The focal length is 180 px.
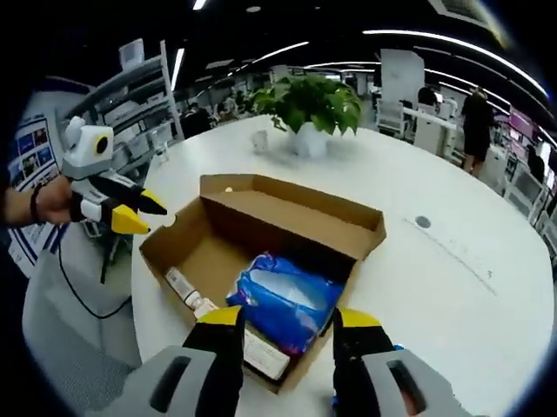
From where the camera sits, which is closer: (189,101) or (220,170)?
(220,170)

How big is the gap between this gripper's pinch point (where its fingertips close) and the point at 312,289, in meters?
0.072

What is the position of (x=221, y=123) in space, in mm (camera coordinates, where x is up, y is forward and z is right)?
(2958, 4654, -1946)

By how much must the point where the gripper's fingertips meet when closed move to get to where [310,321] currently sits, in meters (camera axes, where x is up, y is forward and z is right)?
(-0.043, 0.038, 0.012)

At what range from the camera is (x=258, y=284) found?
202 millimetres

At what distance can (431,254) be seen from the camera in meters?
0.266

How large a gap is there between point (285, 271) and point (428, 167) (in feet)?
2.263

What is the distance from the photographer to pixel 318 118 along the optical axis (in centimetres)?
46.8

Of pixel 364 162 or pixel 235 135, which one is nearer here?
pixel 364 162

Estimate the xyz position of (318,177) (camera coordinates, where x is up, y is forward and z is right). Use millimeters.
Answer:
(126, 495, 86)

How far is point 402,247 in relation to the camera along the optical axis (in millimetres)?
291

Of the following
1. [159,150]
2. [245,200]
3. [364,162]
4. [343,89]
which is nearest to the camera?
[245,200]

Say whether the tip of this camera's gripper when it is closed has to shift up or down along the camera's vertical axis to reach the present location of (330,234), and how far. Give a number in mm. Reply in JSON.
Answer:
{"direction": "up", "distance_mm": 40}

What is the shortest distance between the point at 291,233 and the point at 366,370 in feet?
0.608

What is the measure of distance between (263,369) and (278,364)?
0.048 feet

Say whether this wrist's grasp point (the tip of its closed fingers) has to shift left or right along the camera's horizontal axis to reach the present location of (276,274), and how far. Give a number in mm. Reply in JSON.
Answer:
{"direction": "left", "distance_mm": 24}

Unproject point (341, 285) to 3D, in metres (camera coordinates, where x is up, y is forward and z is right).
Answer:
(-0.075, 0.205, 0.065)

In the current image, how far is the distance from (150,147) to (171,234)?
2.104 m

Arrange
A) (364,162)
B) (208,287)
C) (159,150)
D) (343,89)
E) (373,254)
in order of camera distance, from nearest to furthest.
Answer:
(208,287)
(373,254)
(343,89)
(364,162)
(159,150)

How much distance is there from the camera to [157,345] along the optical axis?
0.186m

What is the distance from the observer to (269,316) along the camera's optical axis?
0.597 ft

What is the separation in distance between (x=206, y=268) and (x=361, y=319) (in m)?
0.280

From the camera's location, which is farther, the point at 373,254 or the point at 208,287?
the point at 373,254

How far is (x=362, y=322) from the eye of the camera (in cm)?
8.0

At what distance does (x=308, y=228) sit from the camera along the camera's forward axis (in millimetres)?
244

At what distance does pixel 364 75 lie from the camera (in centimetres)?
378.1

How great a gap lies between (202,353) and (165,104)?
2622 mm
